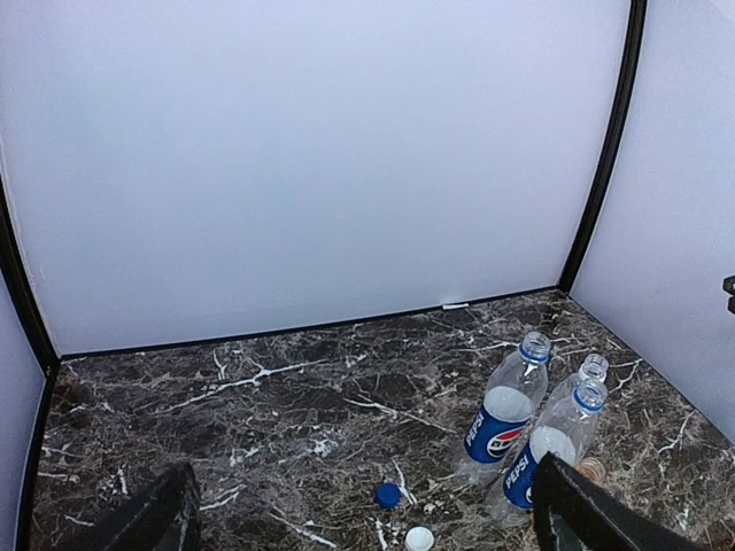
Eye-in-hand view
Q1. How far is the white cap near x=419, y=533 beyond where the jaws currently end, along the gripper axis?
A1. 0.166 metres

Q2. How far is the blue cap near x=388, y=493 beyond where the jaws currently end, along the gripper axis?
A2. 0.220 metres

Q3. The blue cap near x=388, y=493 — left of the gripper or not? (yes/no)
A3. no

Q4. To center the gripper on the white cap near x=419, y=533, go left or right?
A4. right

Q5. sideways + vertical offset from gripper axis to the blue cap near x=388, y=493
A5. right by 0.033 metres; down by 0.321 metres

